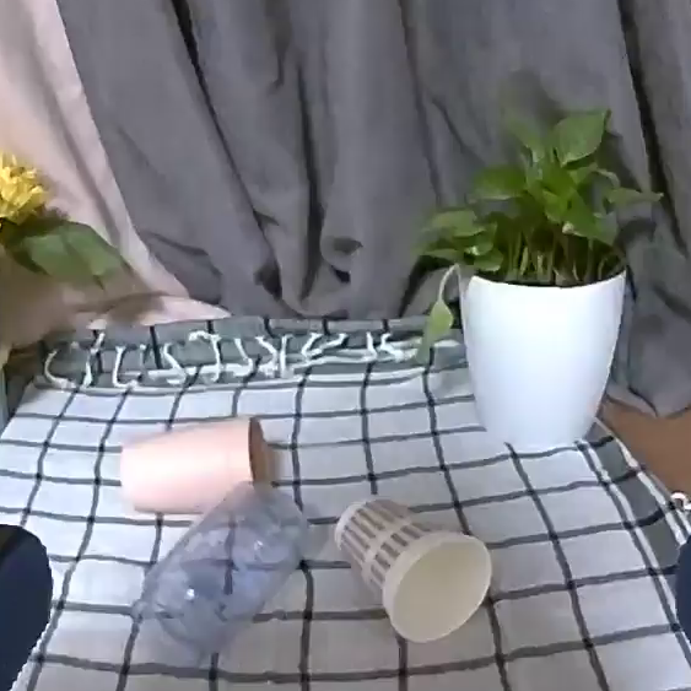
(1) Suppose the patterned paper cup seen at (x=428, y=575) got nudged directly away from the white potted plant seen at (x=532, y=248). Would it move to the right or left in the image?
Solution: Left
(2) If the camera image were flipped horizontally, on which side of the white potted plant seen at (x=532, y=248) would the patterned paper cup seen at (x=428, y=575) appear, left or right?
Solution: Right
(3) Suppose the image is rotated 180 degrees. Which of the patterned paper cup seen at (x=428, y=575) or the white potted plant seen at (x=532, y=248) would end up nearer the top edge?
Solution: The patterned paper cup
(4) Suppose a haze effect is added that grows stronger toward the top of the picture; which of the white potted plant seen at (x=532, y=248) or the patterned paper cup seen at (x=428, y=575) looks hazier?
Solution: The white potted plant
